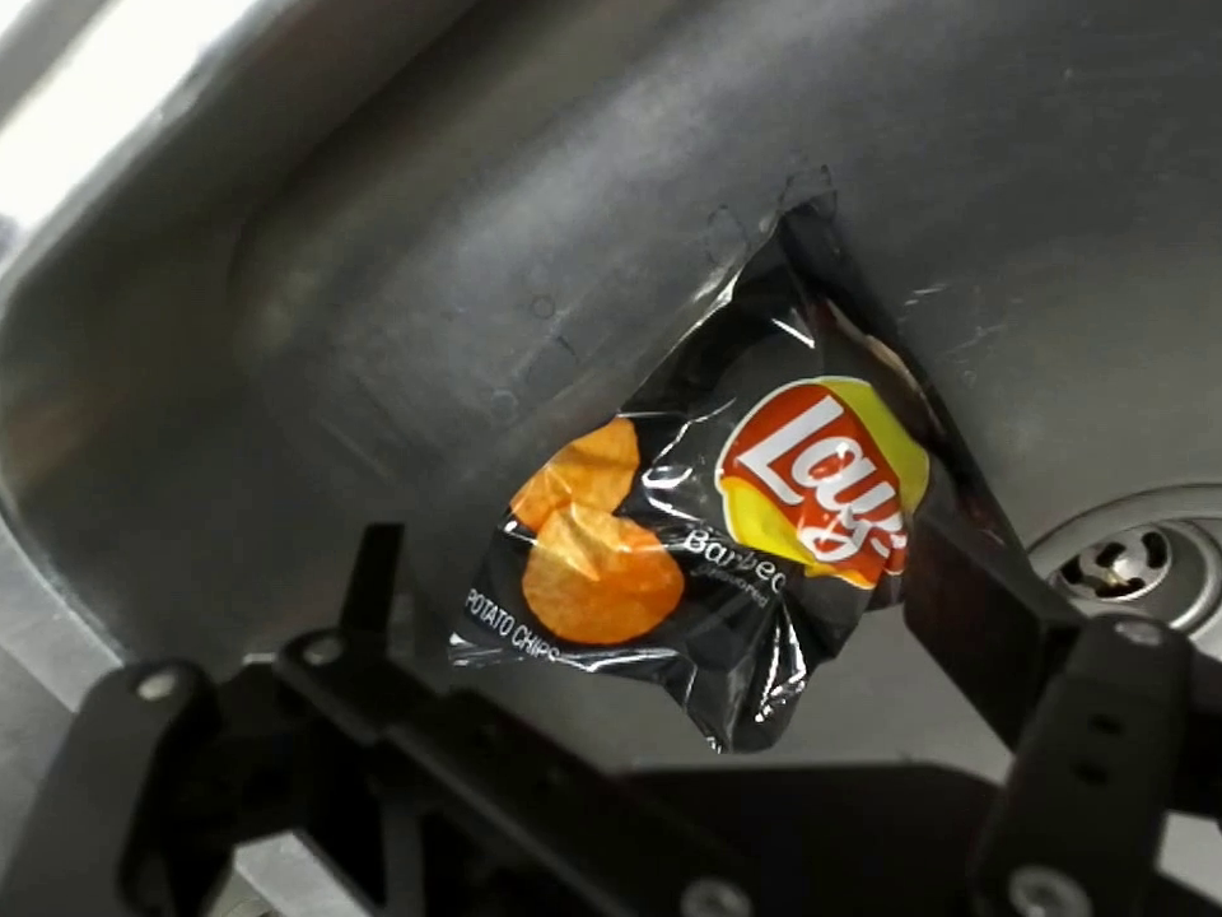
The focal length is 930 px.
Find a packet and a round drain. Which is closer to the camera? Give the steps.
Packet: at (699, 545), depth ≈ 24.4 cm
Round drain: at (1174, 552), depth ≈ 30.8 cm
Depths: 24.4 < 30.8
Closer to the camera: packet
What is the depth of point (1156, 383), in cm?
25.8
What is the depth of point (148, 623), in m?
0.205
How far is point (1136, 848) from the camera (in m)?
0.074
